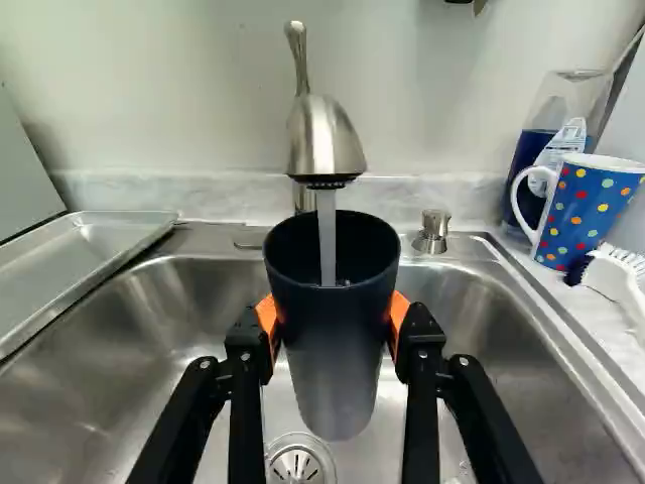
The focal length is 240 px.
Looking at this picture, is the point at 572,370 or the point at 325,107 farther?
the point at 572,370

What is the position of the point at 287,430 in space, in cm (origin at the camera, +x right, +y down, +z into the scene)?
(-6.6, 27.2, 36.3)

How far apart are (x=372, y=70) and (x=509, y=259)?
0.356 metres

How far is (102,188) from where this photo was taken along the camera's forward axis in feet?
1.527

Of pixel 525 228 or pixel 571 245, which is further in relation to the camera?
pixel 525 228

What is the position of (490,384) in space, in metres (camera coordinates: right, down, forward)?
(0.071, 0.060, 0.107)

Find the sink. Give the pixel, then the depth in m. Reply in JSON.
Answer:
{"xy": [90, 363], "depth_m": 0.294}

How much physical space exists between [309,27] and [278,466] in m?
0.627

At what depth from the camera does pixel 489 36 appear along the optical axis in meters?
0.334

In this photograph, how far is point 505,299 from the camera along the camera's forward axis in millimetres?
302

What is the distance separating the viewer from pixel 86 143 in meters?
0.450

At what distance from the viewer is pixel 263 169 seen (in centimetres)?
45.1

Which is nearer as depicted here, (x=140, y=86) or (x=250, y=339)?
(x=250, y=339)

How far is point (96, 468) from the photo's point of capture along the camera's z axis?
283 millimetres

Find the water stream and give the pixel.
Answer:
[328, 247]

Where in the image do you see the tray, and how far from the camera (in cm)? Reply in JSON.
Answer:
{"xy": [90, 247], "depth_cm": 48.5}

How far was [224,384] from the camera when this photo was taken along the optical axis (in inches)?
4.51

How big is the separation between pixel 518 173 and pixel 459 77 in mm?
174

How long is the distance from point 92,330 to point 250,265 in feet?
0.682

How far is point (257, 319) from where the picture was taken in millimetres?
136
